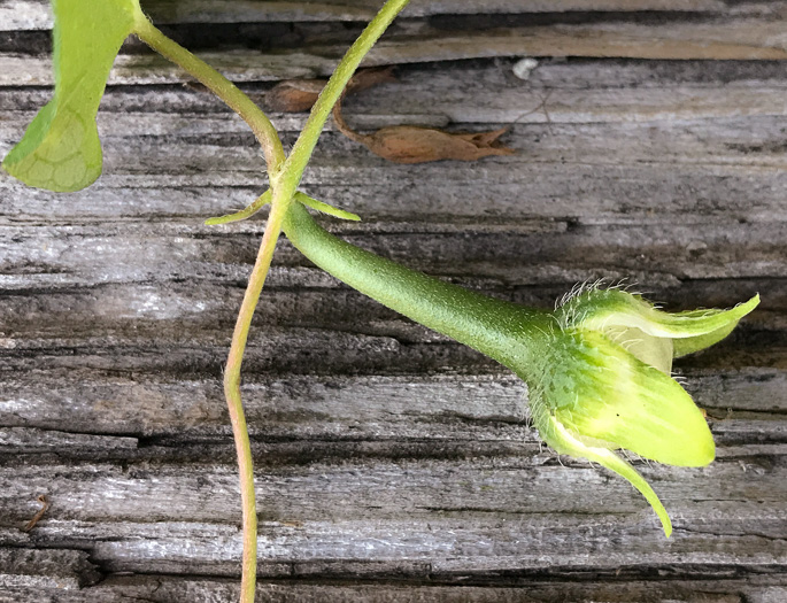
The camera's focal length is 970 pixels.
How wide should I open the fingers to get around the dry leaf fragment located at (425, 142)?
About 0.3 centimetres, judging by the image.
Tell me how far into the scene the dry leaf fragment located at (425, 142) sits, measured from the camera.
Somewhere near 8.8 centimetres.
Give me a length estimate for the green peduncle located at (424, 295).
Looks like 2.3 centimetres.
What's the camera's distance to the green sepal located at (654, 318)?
It's roughly 7.7 centimetres from the lens.
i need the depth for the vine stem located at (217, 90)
Roughly 7.8 centimetres from the viewpoint.
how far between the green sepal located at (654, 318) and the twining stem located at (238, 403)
Roughly 3.5 centimetres in a straight line.
